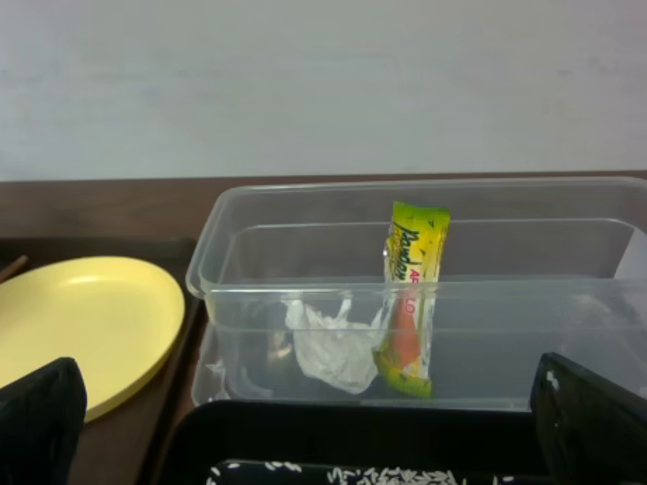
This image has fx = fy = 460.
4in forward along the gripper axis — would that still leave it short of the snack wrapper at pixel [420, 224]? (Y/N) Y
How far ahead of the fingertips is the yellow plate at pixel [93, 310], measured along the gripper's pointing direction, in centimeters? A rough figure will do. Approximately 25cm.
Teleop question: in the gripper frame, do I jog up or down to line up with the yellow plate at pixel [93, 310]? It's down.
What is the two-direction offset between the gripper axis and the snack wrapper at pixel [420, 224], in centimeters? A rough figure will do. It's 9cm right and 6cm down.
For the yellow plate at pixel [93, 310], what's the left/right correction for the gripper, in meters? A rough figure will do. Approximately 0.17m left.
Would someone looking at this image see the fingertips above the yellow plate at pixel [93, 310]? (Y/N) N.
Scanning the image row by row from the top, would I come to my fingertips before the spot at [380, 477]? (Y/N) Y.
